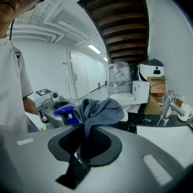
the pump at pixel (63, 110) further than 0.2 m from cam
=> no
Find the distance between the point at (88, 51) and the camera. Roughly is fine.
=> about 2.74 m
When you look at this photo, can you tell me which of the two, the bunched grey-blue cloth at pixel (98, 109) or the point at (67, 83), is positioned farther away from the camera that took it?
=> the point at (67, 83)
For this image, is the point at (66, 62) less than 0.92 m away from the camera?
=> no
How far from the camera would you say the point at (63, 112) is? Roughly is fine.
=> about 0.10 m
